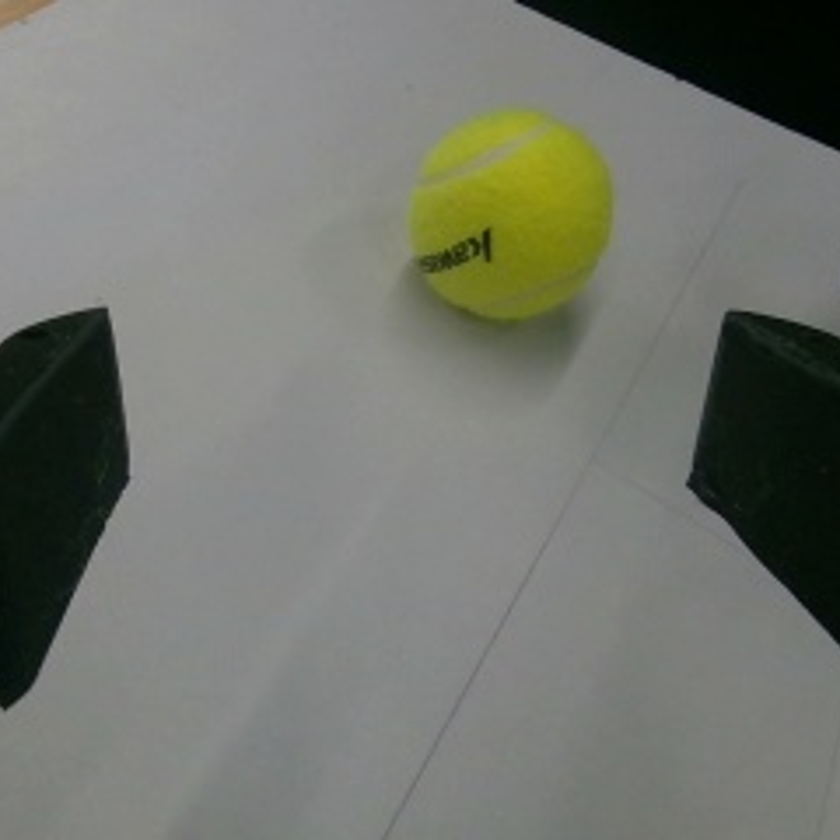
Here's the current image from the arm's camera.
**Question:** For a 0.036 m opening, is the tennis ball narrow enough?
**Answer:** no

